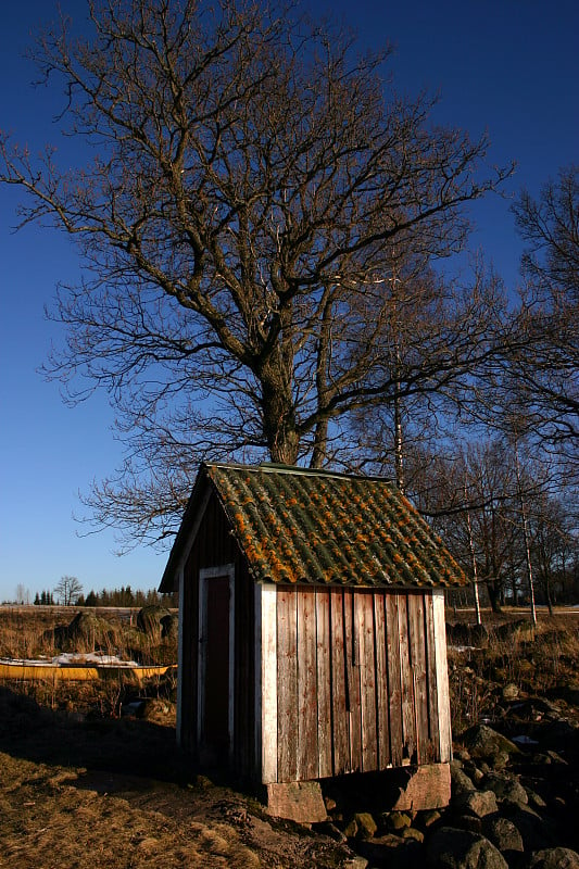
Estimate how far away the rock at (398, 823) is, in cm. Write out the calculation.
Edge pixels: (384, 819), (412, 819)
Actual span ≈ 31.3 cm
Span in the image = 412 - 384 = 28 px
Focal length ≈ 740 px
Distance from the camera = focal length × actual span / span in the image = 740 × 31.3 / 28 = 827.2 cm
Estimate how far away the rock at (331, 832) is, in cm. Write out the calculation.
Edge pixels: (311, 825), (347, 840)
Actual span ≈ 41.2 cm
Span in the image = √((347 - 311)² + (840 - 825)²) = 39 px
Distance from the camera = focal length × actual span / span in the image = 740 × 41.2 / 39 = 781.7 cm
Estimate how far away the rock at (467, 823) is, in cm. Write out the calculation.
Edge pixels: (452, 819), (481, 826)
Actual span ≈ 34.6 cm
Span in the image = √((481 - 452)² + (826 - 819)²) = 30 px
Distance from the camera = focal length × actual span / span in the image = 740 × 34.6 / 30 = 853.5 cm
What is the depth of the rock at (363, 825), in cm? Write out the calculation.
Edge pixels: (345, 829), (377, 829)
Actual span ≈ 35.4 cm
Span in the image = 377 - 345 = 32 px
Distance from the camera = focal length × actual span / span in the image = 740 × 35.4 / 32 = 818.6 cm
